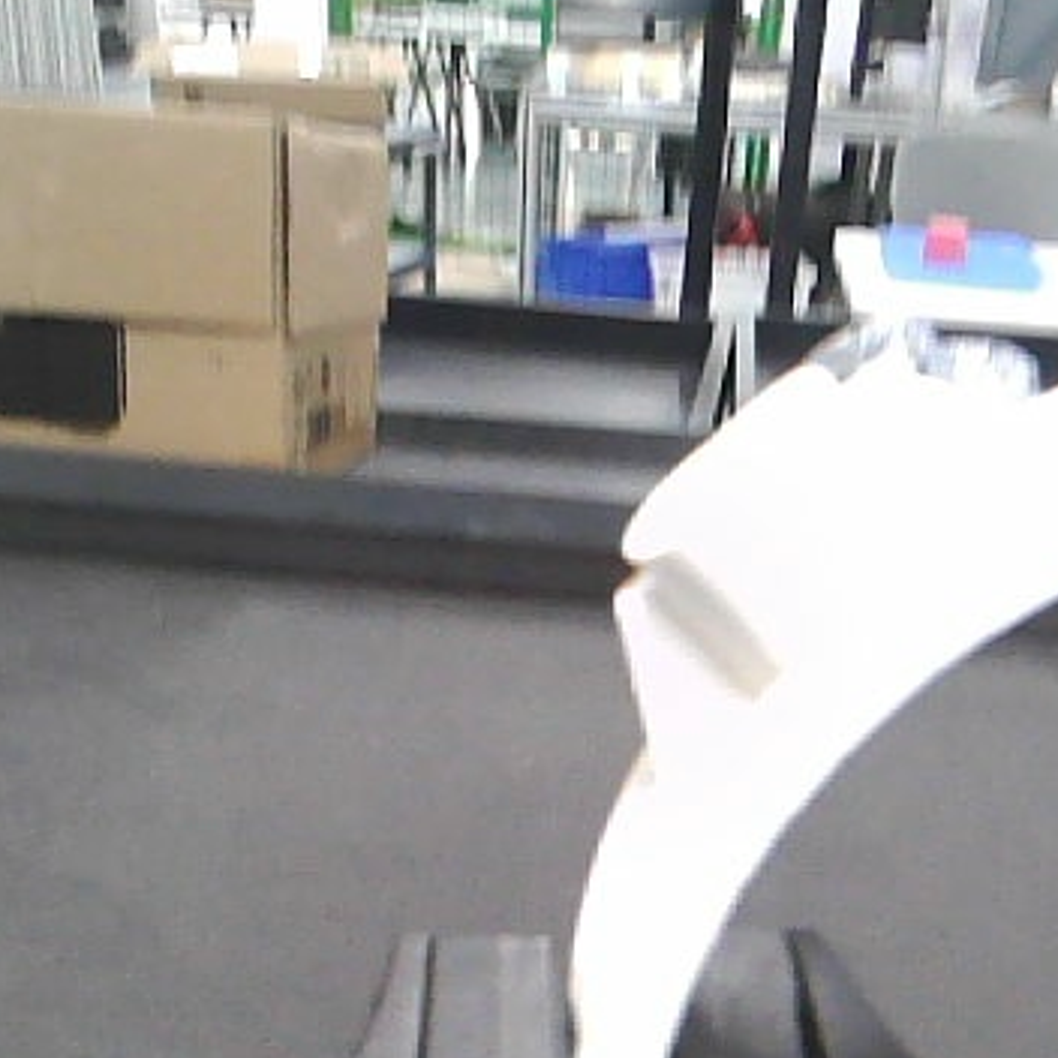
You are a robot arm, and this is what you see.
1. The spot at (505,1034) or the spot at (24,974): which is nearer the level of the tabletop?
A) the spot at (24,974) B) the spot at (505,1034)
A
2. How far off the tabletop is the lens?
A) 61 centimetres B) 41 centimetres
B
